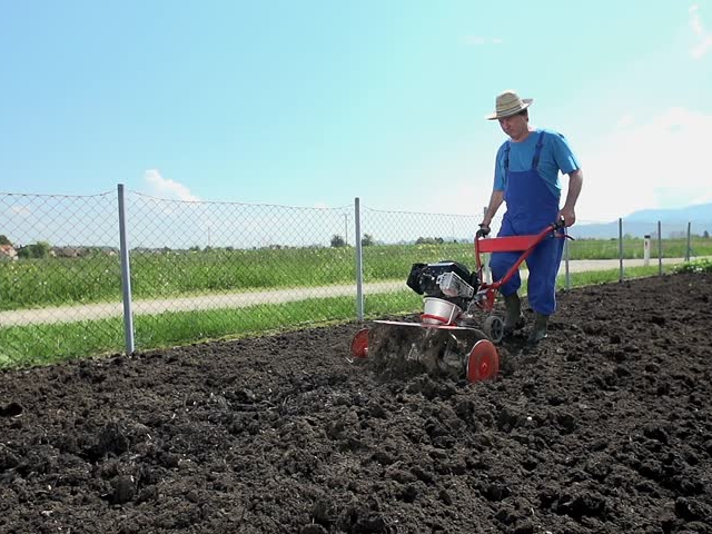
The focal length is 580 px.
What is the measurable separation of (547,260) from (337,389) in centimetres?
233

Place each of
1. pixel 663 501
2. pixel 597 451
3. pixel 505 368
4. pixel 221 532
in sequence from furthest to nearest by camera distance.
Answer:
pixel 505 368 → pixel 597 451 → pixel 663 501 → pixel 221 532

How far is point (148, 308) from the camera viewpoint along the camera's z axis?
8.19m

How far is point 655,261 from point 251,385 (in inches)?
1097

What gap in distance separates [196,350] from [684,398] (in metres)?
3.92

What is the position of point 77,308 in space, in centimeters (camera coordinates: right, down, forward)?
(-405, 61, 831)

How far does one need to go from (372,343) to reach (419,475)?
183cm

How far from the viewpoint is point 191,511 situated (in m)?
2.21

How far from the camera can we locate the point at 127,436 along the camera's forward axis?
296 cm

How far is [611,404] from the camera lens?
359cm

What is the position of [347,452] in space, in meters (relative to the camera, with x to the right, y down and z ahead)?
(-0.04, 0.89, 2.78)

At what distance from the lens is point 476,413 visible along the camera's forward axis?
3257 mm

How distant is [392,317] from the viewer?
23.9 ft

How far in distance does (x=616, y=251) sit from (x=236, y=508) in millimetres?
28945

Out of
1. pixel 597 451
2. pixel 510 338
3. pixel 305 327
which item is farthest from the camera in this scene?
pixel 305 327

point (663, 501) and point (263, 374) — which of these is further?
point (263, 374)

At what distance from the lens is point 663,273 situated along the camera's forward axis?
17450 millimetres

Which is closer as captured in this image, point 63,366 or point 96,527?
point 96,527

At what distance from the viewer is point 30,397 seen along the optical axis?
3.86m

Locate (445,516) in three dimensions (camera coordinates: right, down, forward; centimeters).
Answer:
(35, 97, 225)

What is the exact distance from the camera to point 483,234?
530cm

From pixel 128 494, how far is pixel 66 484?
13.9 inches

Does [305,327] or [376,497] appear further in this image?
[305,327]
